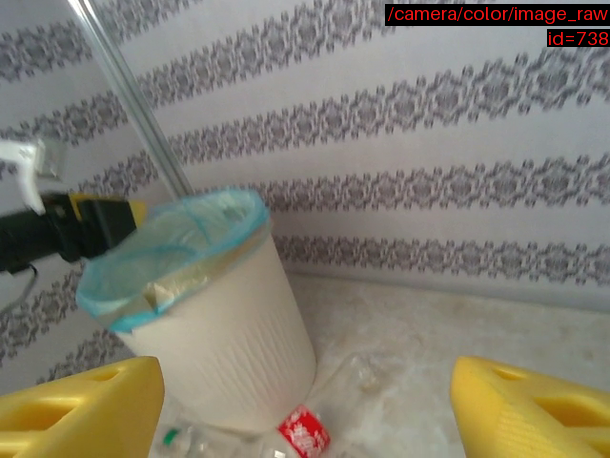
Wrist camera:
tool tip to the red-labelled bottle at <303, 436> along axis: 24.1 centimetres
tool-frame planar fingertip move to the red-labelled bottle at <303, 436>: Left: 0.2 centimetres, down: 36.0 centimetres
